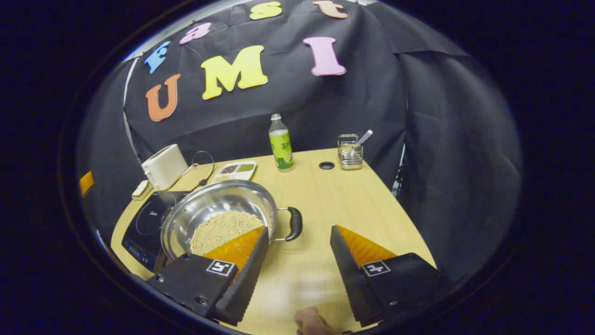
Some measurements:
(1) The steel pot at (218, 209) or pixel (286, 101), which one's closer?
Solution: The steel pot at (218, 209), by the look of it.
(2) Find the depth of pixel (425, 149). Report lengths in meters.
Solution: 0.536 m, roughly.
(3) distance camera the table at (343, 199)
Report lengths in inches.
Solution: About 13.8 in.
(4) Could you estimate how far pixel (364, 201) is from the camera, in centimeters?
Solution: 33.0 cm, roughly.
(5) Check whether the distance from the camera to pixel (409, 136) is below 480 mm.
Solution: No.
